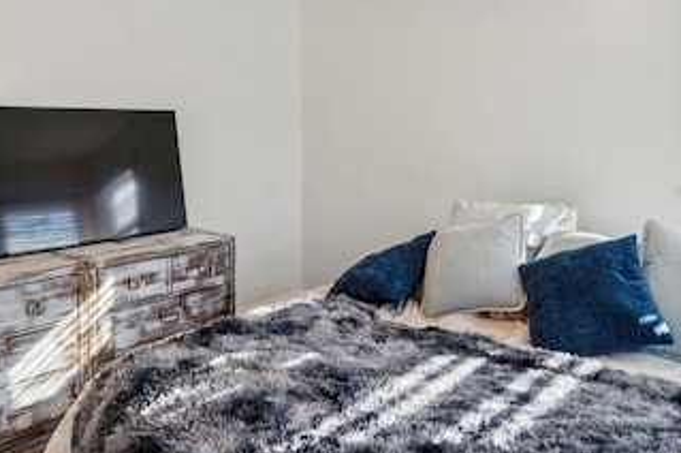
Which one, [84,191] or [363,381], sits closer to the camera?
[363,381]

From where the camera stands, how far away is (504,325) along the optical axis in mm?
2460

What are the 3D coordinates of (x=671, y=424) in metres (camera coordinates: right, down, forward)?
(0.87, 0.51, 1.56)

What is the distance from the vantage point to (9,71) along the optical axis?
307 cm

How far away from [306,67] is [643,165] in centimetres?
251

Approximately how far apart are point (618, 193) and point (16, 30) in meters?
3.19

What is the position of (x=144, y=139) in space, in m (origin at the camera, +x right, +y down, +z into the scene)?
(-1.14, -0.53, 3.51)

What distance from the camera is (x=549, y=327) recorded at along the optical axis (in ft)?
7.18

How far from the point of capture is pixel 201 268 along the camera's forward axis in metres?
3.34

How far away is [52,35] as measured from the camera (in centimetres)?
318

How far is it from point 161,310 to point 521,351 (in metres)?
1.92

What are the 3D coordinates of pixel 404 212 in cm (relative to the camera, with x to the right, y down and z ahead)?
(43, -11, 386)

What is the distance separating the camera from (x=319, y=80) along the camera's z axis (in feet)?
13.9

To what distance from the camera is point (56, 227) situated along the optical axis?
3.16 meters

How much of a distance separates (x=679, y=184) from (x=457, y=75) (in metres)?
1.39

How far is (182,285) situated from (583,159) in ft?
7.28

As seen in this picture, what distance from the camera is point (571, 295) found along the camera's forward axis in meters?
2.21

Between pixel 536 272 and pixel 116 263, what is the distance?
77.2 inches

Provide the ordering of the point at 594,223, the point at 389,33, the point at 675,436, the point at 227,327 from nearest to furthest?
the point at 675,436 < the point at 227,327 < the point at 594,223 < the point at 389,33

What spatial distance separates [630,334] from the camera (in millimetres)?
2056

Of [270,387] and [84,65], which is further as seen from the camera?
[84,65]

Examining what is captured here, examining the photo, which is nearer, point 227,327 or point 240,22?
point 227,327

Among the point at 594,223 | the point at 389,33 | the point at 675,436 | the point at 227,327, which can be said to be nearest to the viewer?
the point at 675,436
